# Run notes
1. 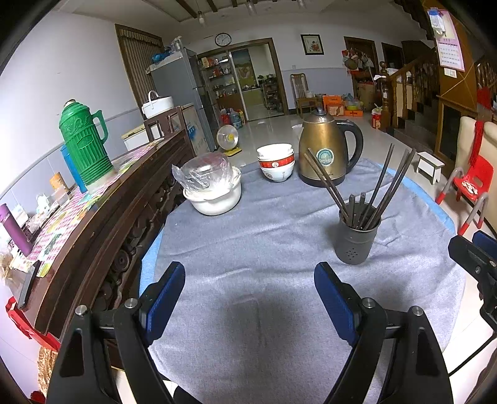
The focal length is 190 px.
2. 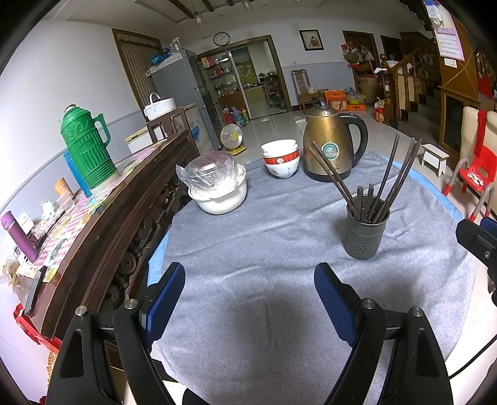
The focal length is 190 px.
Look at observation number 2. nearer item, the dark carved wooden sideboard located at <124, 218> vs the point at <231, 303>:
The point at <231, 303>.
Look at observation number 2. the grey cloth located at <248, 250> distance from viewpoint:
43.2 cm.
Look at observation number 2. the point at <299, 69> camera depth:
339.5 cm.
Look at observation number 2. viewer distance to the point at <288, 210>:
49.5 cm.
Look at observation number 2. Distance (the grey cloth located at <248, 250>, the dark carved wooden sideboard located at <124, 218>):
33.9 cm.
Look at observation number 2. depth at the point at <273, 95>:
425.6 cm.
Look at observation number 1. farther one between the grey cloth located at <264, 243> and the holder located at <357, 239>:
The grey cloth.
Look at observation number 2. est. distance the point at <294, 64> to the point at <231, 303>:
483.5 cm.
